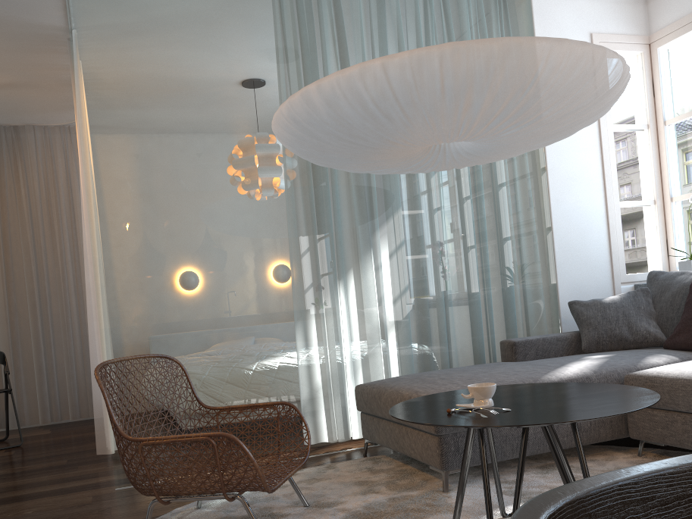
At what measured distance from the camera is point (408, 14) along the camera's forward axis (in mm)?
4269

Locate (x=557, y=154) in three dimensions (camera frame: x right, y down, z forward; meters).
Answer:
(1.40, -0.69, 4.55)

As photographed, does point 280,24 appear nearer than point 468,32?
Yes

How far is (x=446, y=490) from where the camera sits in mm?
2786

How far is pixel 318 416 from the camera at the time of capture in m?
3.81

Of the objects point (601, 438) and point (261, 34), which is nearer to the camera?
point (601, 438)

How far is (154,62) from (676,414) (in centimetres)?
311

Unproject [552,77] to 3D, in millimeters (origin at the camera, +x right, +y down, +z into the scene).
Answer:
(696, -610, 2345)

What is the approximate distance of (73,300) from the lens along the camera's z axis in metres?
6.17

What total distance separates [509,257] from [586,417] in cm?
264

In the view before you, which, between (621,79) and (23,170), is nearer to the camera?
(621,79)

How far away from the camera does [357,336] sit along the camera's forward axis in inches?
155

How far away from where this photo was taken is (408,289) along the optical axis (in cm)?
408

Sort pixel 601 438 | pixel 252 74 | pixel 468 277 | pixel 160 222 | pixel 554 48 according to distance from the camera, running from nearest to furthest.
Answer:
pixel 554 48 → pixel 601 438 → pixel 160 222 → pixel 252 74 → pixel 468 277

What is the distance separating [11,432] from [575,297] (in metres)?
5.02

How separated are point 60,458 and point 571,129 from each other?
382 cm

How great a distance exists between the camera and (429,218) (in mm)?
4180

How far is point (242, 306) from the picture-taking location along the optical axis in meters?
3.73

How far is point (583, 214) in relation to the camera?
4574 mm

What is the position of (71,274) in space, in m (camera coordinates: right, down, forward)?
(-2.55, 0.14, 6.19)

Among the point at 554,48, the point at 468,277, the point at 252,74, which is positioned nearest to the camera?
the point at 554,48

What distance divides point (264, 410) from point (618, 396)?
150cm

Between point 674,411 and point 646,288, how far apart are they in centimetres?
133
